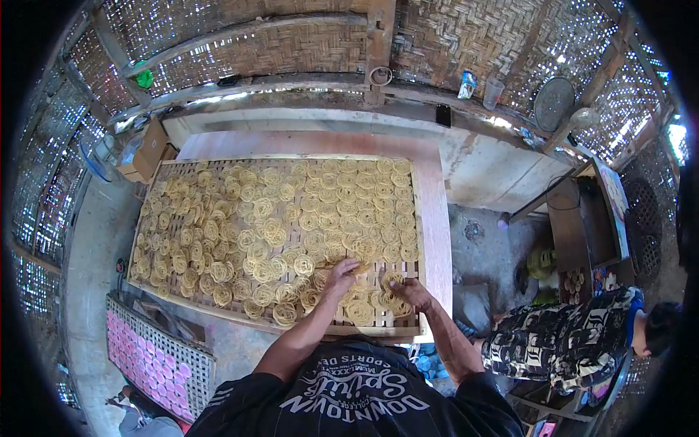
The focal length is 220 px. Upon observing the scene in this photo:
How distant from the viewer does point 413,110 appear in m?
0.86

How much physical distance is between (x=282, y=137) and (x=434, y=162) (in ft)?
1.99

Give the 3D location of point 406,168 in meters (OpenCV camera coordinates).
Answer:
(0.200, -0.169, 0.773)

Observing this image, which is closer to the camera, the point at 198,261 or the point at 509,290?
the point at 198,261

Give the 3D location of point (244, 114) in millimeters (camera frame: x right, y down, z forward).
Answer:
(-491, -466, 876)

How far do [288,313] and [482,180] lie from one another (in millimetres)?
1235

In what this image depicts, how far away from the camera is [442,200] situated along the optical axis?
747 millimetres

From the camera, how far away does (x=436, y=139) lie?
921 millimetres

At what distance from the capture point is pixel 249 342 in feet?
3.65

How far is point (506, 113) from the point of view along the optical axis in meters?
0.73

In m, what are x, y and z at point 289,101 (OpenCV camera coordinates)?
(-0.261, -0.487, 0.840)

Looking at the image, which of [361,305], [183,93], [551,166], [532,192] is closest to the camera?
[361,305]

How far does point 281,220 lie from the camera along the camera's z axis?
695 millimetres

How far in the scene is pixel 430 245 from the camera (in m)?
0.68

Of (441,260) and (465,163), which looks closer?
(441,260)

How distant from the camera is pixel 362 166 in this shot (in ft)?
2.54

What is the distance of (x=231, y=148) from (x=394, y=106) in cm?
70.3

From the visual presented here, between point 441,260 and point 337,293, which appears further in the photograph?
point 441,260

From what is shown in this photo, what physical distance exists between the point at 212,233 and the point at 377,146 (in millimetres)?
679

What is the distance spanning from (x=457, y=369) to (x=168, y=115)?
155.5cm

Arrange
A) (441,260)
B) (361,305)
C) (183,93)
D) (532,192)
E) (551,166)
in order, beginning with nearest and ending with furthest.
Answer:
(361,305) < (441,260) < (183,93) < (551,166) < (532,192)

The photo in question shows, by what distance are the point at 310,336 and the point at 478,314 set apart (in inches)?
46.24

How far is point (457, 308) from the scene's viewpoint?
1117mm
